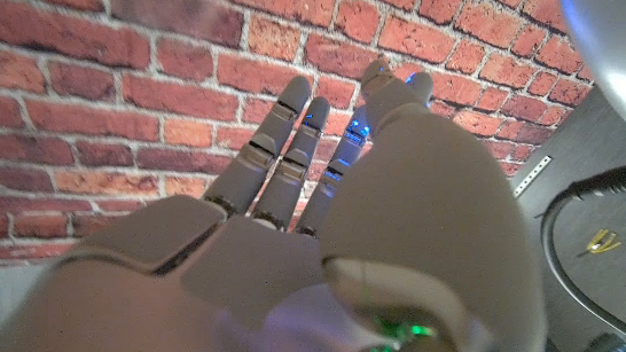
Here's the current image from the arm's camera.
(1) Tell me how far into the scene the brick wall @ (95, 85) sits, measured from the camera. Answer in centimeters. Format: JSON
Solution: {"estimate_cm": 45.0}
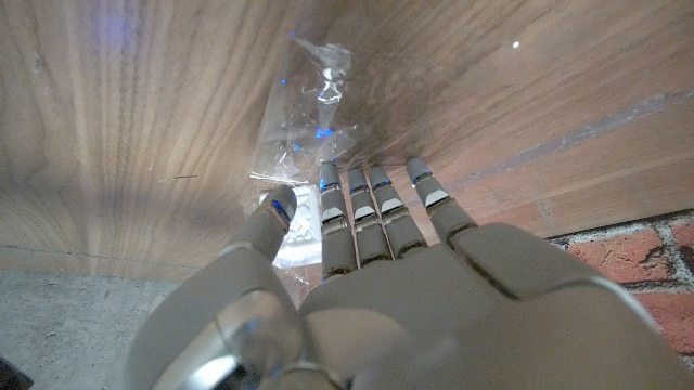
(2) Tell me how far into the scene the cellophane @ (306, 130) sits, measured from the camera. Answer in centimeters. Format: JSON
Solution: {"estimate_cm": 12.3}
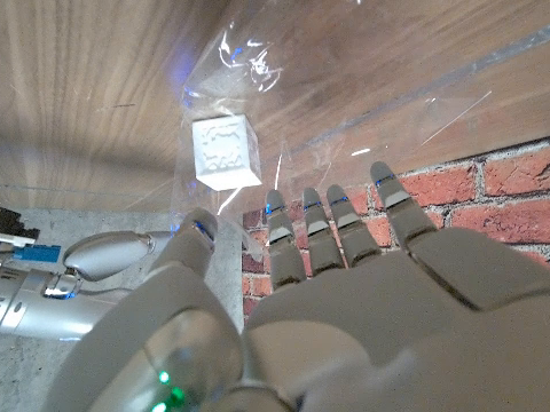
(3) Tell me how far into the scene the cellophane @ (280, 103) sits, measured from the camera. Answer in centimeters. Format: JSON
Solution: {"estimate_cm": 23.3}
